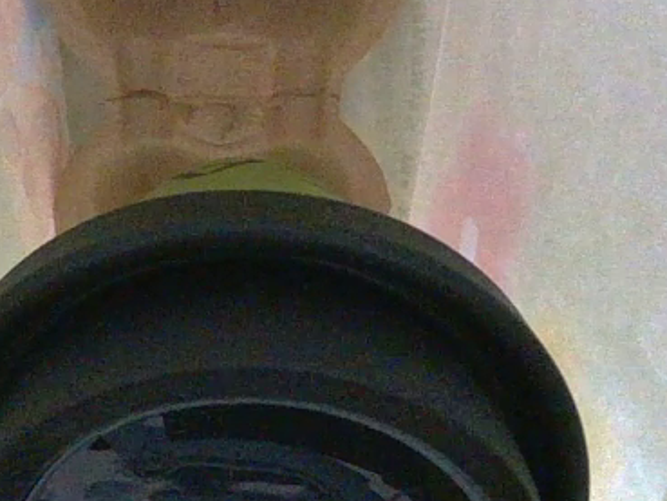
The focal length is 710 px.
depth from camera for the spot at (407, 482)
In millimeters, please.
Answer: 74 mm
What's the distance to the spot at (526, 377) from the camera position in millimeters?
Answer: 88 mm
Please give distance of the spot at (138, 469) from the spot at (243, 400). In millimeters, please.
Answer: 15 mm
What is the depth value of the spot at (328, 264) in millimeters?
Answer: 78 mm
Compute the norm of the vector from the spot at (28, 434) to the spot at (93, 295). In millimeters, please.
Answer: 18 mm
